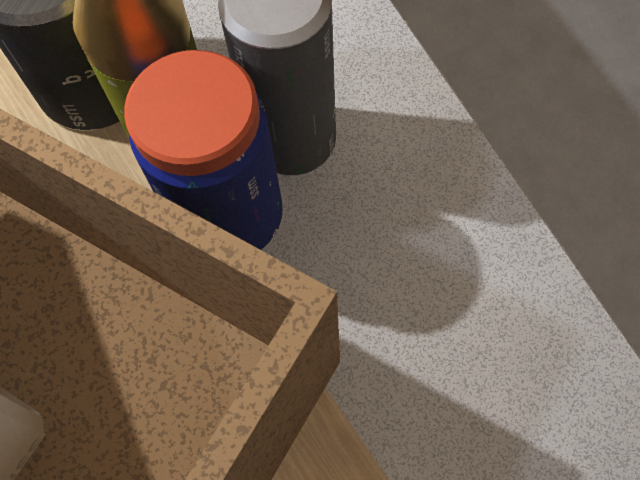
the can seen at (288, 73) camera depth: 37 cm
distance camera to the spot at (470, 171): 47 cm
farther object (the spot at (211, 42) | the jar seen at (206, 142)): the spot at (211, 42)
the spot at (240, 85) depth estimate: 35 cm
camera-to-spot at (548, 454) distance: 41 cm
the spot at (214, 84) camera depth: 35 cm
